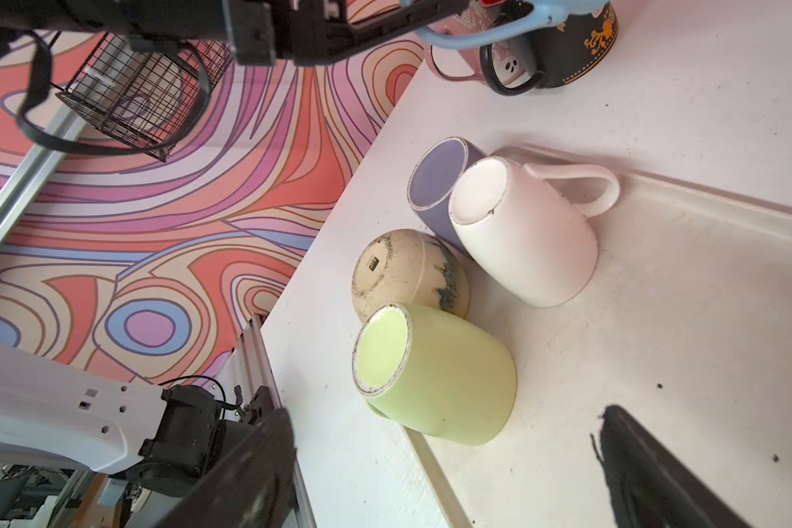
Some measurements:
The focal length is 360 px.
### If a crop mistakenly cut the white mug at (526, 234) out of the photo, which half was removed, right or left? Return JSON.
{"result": "right"}

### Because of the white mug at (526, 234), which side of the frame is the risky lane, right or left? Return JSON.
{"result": "right"}

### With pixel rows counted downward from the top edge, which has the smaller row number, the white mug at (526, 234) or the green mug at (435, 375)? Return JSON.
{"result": "the white mug"}

